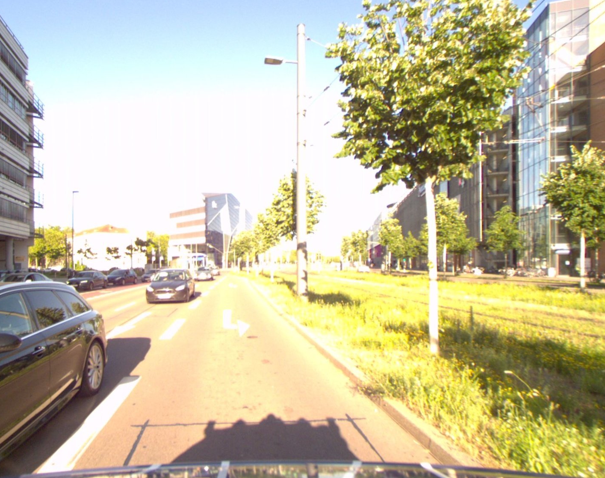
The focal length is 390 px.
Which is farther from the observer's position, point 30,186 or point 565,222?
point 30,186

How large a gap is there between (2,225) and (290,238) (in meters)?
26.1

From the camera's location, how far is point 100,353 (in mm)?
4557

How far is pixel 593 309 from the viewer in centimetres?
1520

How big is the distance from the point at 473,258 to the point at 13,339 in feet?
230

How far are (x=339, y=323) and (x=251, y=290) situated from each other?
13.8 m

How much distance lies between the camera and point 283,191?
654 inches

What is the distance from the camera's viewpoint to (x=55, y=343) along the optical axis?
11.4 ft

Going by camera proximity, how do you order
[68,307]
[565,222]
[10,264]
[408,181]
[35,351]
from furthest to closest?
[10,264]
[565,222]
[408,181]
[68,307]
[35,351]

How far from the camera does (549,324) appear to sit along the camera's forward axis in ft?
40.5

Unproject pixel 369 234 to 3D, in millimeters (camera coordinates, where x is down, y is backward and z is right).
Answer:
(-410, -51624, 7695)

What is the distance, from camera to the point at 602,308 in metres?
15.4

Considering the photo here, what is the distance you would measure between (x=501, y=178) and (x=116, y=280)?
56190mm

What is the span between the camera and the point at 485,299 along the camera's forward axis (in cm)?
2004

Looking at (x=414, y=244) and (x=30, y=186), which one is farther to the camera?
(x=414, y=244)

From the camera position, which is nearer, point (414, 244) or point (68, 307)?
point (68, 307)

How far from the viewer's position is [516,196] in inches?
2622

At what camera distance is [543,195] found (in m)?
20.4

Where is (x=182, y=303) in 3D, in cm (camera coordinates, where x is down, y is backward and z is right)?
(271, -1555, -512)

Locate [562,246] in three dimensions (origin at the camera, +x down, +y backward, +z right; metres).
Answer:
(1.10, -48.58, 26.97)

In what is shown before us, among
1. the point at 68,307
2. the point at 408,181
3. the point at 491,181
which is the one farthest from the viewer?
the point at 491,181

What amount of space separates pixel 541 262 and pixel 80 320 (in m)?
54.0

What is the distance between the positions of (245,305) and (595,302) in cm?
1269
